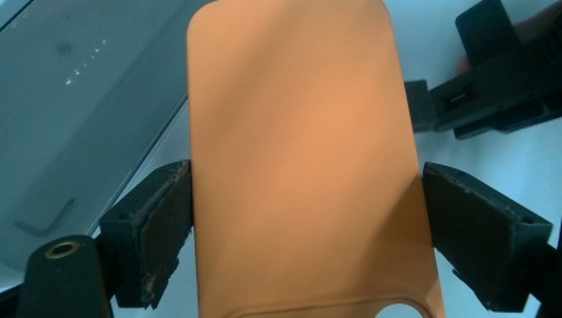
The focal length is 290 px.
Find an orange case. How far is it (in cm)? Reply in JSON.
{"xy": [313, 237], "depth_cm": 8.0}
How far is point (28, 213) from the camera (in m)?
0.146
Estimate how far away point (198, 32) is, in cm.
9.3
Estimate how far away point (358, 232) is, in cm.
8.0
